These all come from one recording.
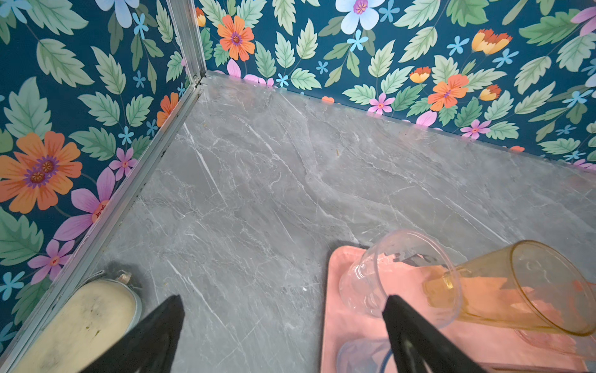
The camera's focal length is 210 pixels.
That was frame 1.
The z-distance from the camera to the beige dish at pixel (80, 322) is 22.0 cm.
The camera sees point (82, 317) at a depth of 22.3 cm.
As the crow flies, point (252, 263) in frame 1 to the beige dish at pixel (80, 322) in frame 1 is 19.4 cm.
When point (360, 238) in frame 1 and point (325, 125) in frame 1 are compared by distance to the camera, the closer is point (360, 238) in frame 1.
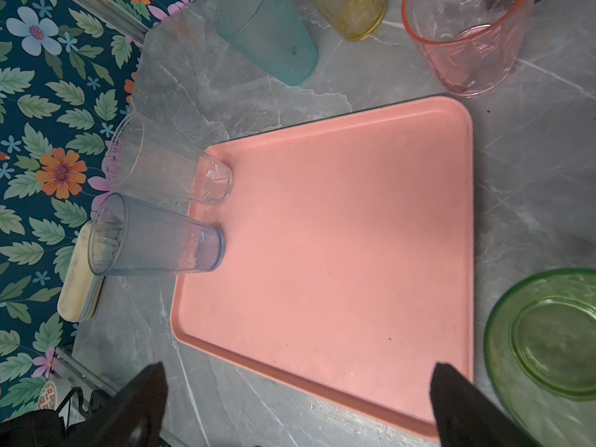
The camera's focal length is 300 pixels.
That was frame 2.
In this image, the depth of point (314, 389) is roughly 30.0 cm.
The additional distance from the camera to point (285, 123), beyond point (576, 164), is 17.0 cm.
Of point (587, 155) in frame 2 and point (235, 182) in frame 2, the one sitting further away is point (235, 182) in frame 2.
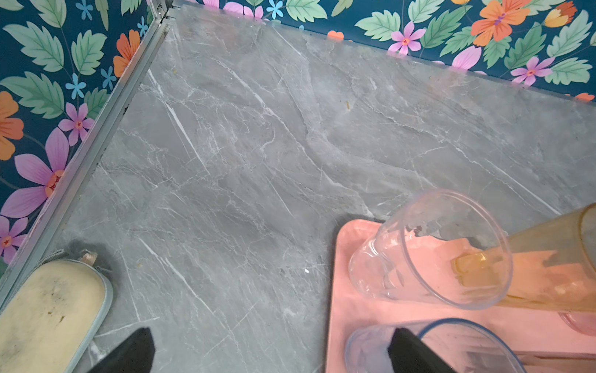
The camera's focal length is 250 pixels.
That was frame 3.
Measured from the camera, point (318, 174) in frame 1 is 41.2 cm away.
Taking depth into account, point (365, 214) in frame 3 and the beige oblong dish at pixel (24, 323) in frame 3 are 37.2 cm apart.
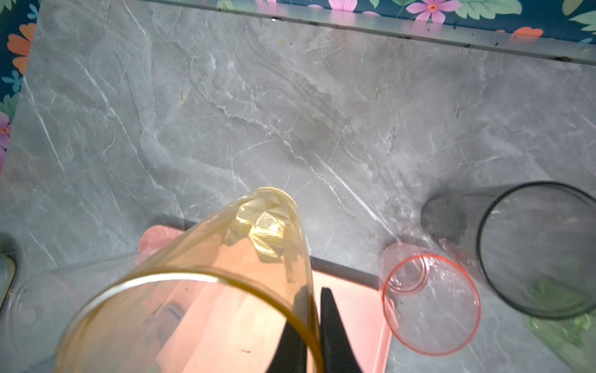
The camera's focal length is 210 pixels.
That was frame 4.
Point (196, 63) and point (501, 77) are 44.1 cm apart.
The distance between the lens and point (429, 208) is 25.6 cm.
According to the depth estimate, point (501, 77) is 27.2 cm from the camera.
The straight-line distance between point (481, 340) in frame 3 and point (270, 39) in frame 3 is 48.5 cm.
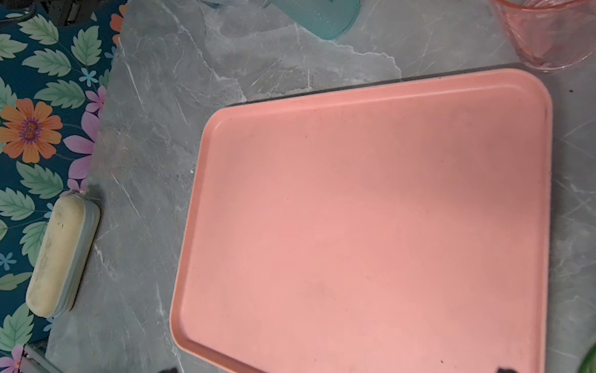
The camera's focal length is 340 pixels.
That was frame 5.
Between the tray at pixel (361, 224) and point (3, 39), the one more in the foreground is the tray at pixel (361, 224).
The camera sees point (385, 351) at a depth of 27.3 cm.
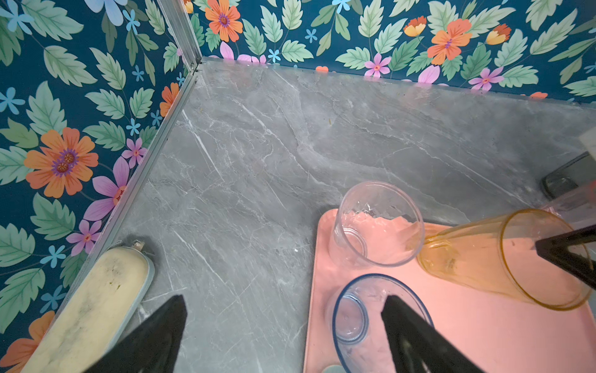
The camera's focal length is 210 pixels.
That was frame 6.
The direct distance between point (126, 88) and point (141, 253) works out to 30.4 cm.
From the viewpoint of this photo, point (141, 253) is 30.8 cm away.
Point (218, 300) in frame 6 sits 30.8 cm from the camera.
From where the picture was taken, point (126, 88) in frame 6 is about 40.6 cm away.
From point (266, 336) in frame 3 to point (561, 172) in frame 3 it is 52.0 cm.
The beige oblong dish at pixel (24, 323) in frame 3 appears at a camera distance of 18.9 cm.
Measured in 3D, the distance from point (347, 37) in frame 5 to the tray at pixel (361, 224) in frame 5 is 18.7 cm.
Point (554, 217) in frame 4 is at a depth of 16.3 cm.
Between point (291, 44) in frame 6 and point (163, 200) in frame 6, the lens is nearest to point (163, 200) in frame 6.
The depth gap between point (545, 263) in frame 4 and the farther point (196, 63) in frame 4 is 16.8 cm.
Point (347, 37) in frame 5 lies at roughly 36.3 cm from the camera.
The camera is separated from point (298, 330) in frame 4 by 6.9 cm.
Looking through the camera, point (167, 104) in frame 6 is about 51.7 cm away.
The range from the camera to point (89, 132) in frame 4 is 35.8 cm.
